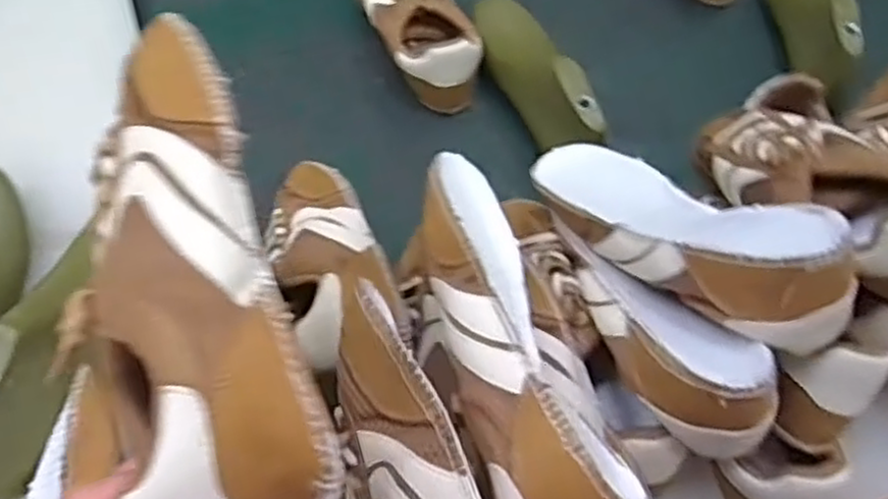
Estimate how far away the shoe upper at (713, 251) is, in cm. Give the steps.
Opposite edges: (538, 191), (858, 280)
Actual size ~ 21.0 cm
Apparent size = sqrt((858 - 538)**2 + (280 - 191)**2) = 332 px
Focal length ~ 750 px
Distance from the camera = focal length * actual size / apparent size = 750 * 21.0 / 332 = 47.4 cm
